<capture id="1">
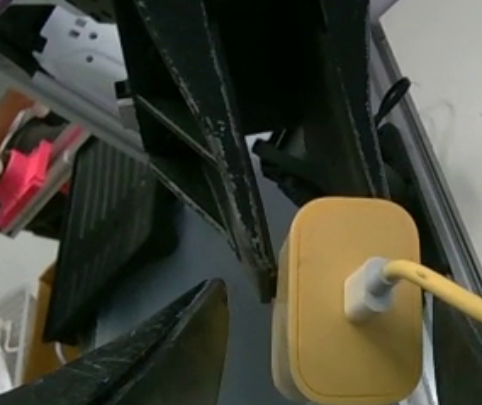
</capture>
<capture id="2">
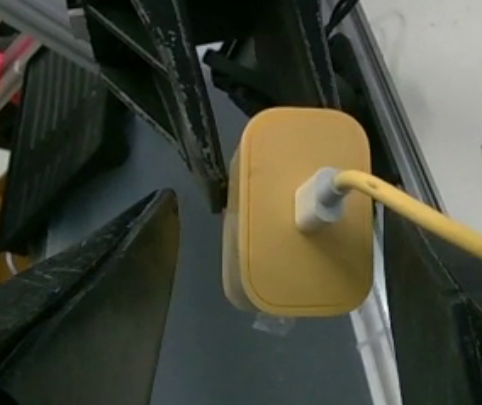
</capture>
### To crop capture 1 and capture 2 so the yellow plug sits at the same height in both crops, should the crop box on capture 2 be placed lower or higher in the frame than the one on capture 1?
higher

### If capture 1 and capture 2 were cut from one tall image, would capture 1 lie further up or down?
up

